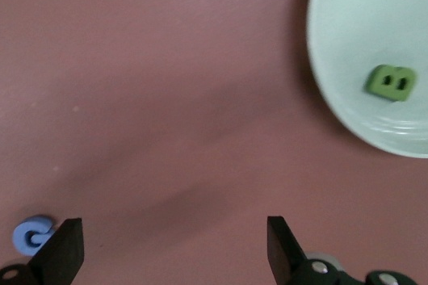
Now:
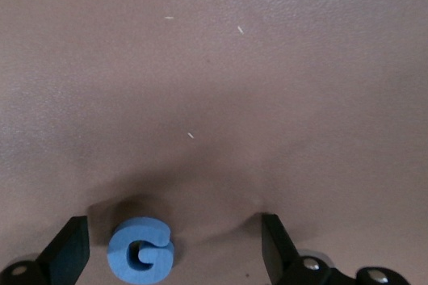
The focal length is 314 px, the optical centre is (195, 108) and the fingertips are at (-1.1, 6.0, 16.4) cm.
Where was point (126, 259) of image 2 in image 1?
[23, 241]
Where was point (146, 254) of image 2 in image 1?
[35, 238]
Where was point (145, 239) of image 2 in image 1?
[34, 230]
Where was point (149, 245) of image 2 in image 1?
[37, 233]
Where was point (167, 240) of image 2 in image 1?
[48, 229]
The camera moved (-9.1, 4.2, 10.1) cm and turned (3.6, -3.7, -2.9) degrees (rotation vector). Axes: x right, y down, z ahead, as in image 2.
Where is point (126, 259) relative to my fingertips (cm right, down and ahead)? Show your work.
Same point in image 1: (23, 241)
Lens distortion: small
With the camera's turn undone = (23, 241) rotated by (-3.6, 3.7, 2.9) degrees = (37, 252)
Shift in x = 37 - 126 = -89 px
Pixels from centre = 37 - 195 = -158 px
Depth = (focal length * move right - pixels from centre * move ahead) / shift = (314 * (-9.1) - (-158) * 10.1) / (-89) = (-2857.4 - (-1595.8)) / (-89) = -1261.6 / (-89) = 14.2 cm
Right of the camera = (x - centre x) * depth / focal length = (126 - 195) * 14.2 / 314 = -3.1 cm
Down from the camera = (y - centre y) * depth / focal length = (259 - 108) * 14.2 / 314 = 6.8 cm
Offset = (right, down, depth) - fingertips = (-3.1, 6.8, 14.2) - (-1.1, 6.0, 16.4) = (-2.0, 0.8, -2.2) cm
Would the fingertips close on that exact spot? maybe
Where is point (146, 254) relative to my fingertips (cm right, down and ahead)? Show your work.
Same point in image 1: (35, 238)
Lens distortion: small
With the camera's turn undone = (35, 238) rotated by (-3.6, 3.7, 2.9) degrees = (49, 249)
Shift in x = 49 - 146 = -97 px
Pixels from centre = 49 - 195 = -146 px
Depth = (focal length * move right - pixels from centre * move ahead) / shift = (314 * (-9.1) - (-146) * 10.1) / (-97) = (-2857.4 - (-1474.6)) / (-97) = -1382.8 / (-97) = 14.3 cm
Right of the camera = (x - centre x) * depth / focal length = (146 - 195) * 14.3 / 314 = -2.2 cm
Down from the camera = (y - centre y) * depth / focal length = (254 - 108) * 14.3 / 314 = 6.6 cm
Offset = (right, down, depth) - fingertips = (-2.2, 6.6, 14.3) - (-1.1, 6.0, 16.4) = (-1.1, 0.6, -2.1) cm
Would the fingertips close on that exact spot? yes
